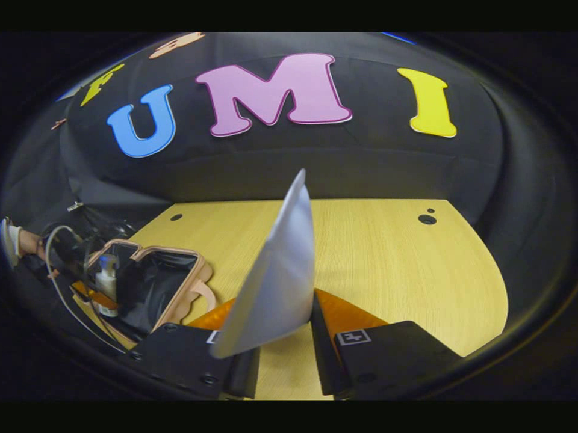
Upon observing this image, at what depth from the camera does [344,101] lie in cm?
34.4

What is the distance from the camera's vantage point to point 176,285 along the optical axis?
0.319m

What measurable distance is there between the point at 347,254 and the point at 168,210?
31.67 inches

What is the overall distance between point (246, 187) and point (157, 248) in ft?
1.227

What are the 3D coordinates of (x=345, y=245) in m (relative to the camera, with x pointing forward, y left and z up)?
(0.408, -0.132, -0.074)

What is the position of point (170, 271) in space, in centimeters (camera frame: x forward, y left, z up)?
(35.6, 29.4, -14.8)

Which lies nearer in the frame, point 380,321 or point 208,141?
point 380,321

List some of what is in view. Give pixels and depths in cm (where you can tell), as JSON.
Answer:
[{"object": "pump bottle", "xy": [106, 282]}, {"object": "white tube", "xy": [276, 282]}, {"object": "suitcase", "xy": [179, 294], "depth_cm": 24.0}, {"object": "black cloth wall", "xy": [354, 163], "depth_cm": 48.5}, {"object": "wooden table", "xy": [389, 270], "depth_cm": 31.7}, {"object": "cable", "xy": [47, 261]}]

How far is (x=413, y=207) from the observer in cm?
50.3

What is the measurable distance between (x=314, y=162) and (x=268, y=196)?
0.214 meters

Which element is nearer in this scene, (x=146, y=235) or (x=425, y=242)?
(x=425, y=242)

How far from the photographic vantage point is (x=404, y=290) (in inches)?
10.52

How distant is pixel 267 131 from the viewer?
446 mm

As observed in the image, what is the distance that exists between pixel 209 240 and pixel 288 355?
404 mm

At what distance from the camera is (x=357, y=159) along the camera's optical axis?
472 millimetres

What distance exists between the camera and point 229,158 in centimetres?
53.0

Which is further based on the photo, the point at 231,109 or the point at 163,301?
the point at 231,109

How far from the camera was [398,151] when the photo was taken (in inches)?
16.39
